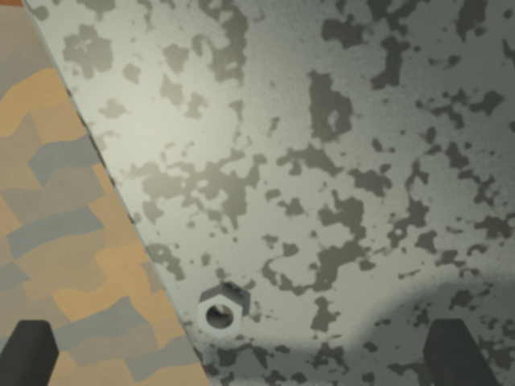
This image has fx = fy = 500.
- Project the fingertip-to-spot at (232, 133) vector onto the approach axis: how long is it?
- About 3.2 cm.
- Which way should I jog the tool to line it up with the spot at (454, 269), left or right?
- Right.
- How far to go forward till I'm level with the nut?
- About 1.3 cm.
